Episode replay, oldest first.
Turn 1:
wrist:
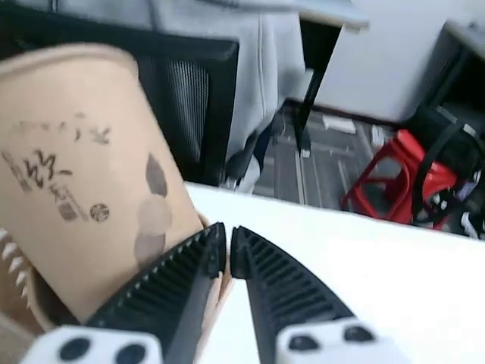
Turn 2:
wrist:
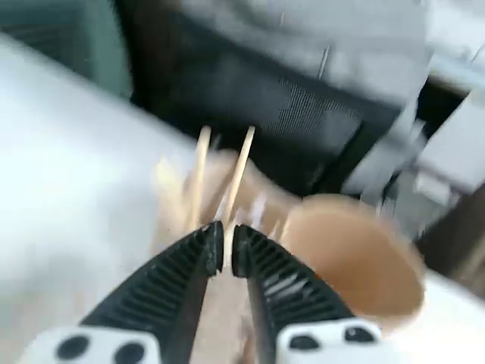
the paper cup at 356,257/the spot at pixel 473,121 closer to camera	The paper cup at 356,257
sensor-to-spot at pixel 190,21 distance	43.0 centimetres
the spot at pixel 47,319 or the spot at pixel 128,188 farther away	The spot at pixel 128,188
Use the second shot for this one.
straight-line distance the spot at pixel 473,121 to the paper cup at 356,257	171.3 centimetres
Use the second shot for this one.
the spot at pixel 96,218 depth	35.7 centimetres
